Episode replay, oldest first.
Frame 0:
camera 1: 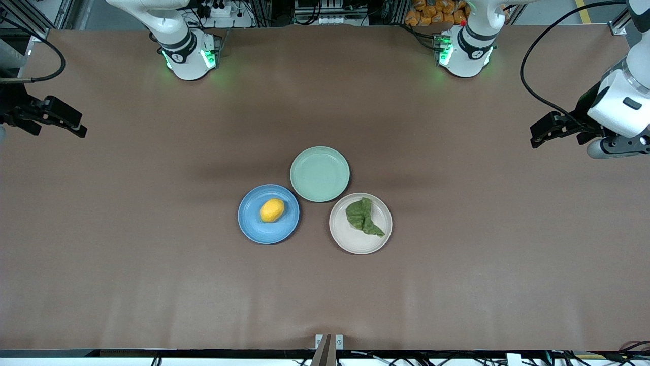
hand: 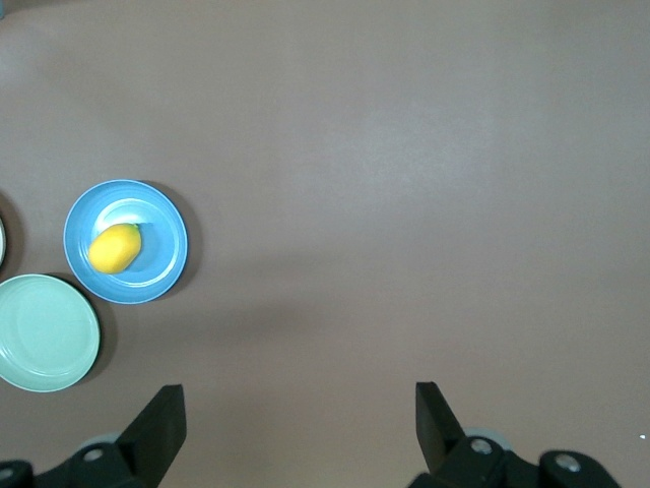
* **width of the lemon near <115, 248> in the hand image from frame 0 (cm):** 6.2
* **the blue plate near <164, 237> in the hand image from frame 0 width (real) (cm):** 20.1
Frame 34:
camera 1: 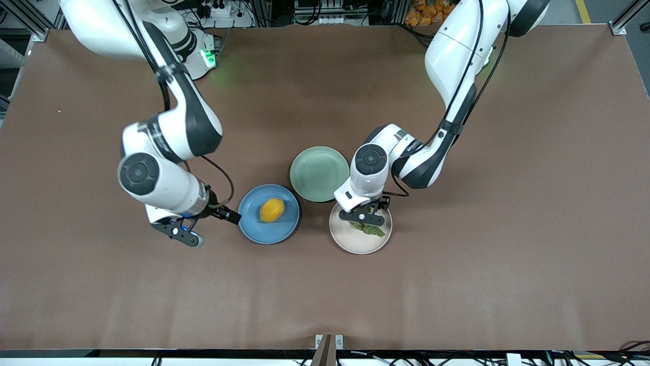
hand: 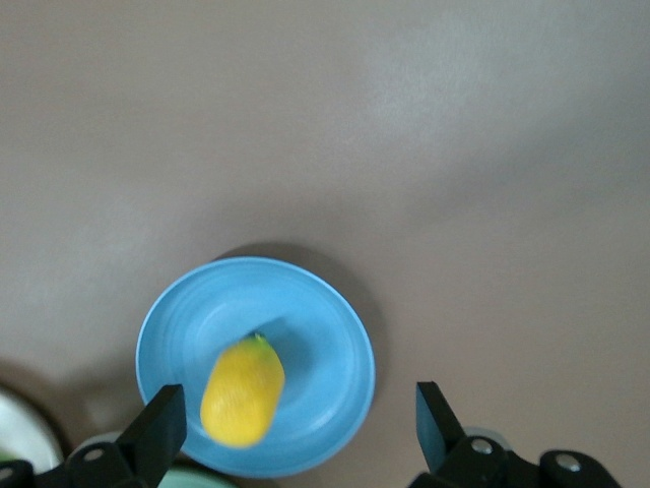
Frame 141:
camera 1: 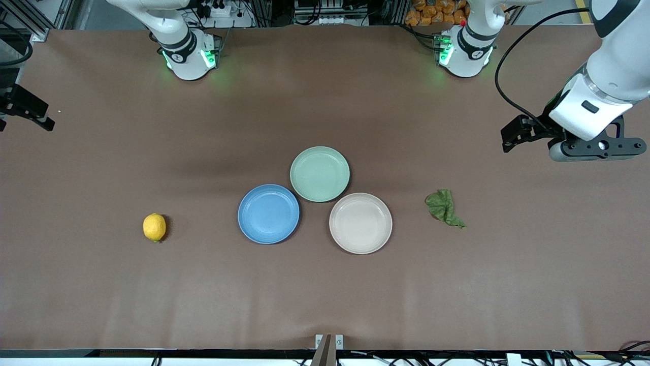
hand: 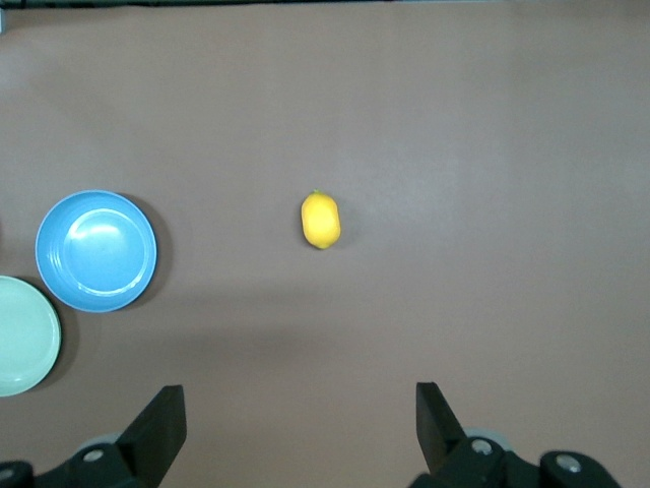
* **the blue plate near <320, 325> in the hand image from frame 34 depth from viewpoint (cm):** 33.9
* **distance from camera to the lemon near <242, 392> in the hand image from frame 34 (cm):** 29.8
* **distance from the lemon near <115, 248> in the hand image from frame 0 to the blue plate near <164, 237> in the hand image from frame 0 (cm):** 7.6
